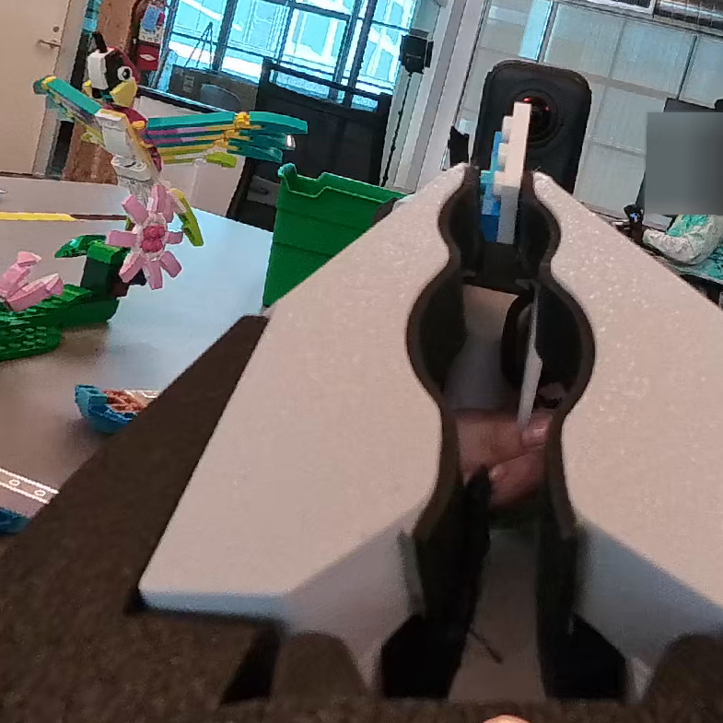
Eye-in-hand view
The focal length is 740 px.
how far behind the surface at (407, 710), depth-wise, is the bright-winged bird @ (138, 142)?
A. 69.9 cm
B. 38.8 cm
B. 38.8 cm
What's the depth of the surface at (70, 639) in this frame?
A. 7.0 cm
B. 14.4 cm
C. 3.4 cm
A. 7.0 cm
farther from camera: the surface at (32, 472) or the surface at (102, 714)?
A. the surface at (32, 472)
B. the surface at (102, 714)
A. the surface at (32, 472)
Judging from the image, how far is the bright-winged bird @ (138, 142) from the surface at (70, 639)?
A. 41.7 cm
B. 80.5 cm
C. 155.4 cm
A. 41.7 cm
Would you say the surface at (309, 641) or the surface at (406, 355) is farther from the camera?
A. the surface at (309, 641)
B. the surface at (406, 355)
B. the surface at (406, 355)
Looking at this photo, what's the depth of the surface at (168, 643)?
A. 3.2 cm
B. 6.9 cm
B. 6.9 cm
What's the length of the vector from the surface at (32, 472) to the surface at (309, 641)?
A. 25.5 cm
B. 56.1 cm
A. 25.5 cm
